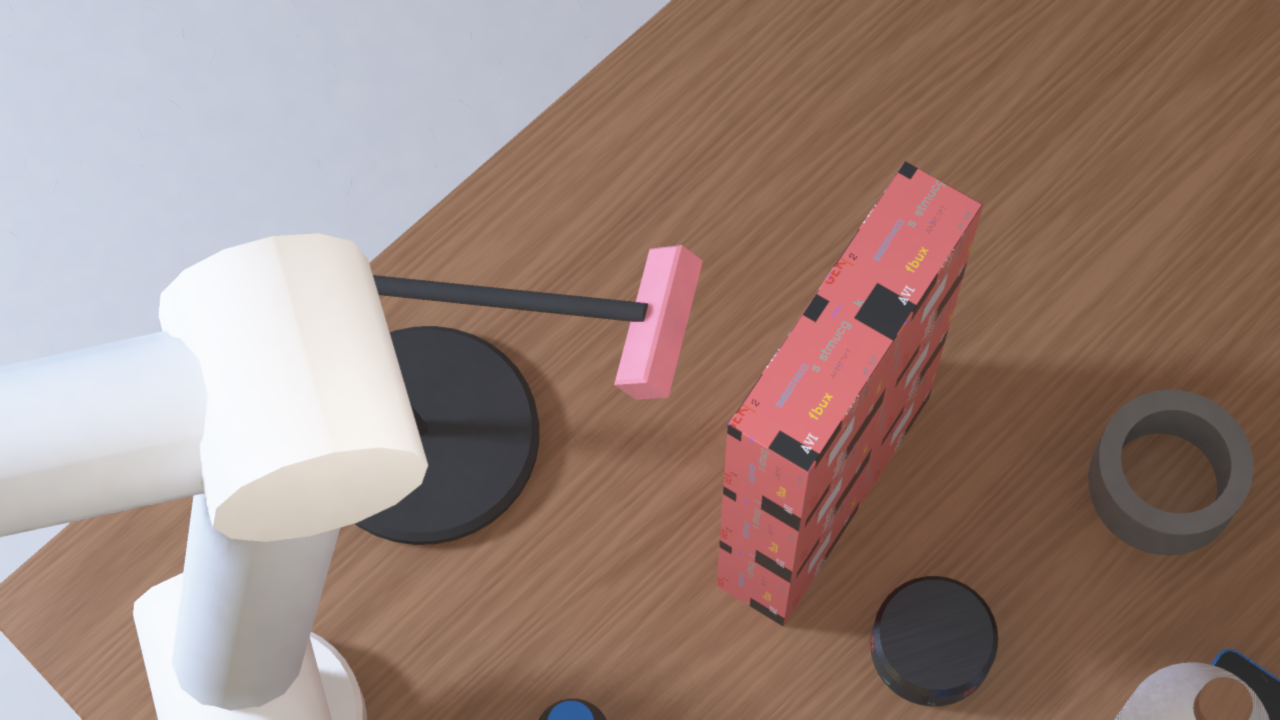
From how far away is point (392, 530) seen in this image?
5.653ft

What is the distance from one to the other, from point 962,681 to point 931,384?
0.214m

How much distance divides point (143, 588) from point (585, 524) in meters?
0.312

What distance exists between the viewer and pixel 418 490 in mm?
1733

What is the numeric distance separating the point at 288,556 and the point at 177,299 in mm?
174

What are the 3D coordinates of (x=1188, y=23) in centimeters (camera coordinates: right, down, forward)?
(41.9, -25.7, 188.6)

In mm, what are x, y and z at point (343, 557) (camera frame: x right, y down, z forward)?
(-208, 139, 1734)

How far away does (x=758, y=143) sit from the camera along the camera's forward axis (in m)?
1.852

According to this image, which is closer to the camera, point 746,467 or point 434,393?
point 746,467

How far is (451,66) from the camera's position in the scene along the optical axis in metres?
2.861

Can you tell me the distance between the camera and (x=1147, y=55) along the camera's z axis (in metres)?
1.876

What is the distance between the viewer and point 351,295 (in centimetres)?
115.2

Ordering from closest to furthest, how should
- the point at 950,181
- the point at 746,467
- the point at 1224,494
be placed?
the point at 746,467
the point at 1224,494
the point at 950,181

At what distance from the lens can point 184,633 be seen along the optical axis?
1.426m

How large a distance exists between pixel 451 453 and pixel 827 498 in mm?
316

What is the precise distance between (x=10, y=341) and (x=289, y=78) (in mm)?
439

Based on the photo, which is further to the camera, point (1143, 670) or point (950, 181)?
point (950, 181)

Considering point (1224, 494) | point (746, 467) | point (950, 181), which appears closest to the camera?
point (746, 467)

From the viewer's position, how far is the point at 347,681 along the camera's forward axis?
5.463ft

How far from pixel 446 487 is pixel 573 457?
0.310ft

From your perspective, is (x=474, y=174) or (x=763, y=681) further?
(x=474, y=174)

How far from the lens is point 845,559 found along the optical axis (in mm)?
1730

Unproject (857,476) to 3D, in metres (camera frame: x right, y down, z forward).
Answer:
(0.144, 0.077, 1.633)
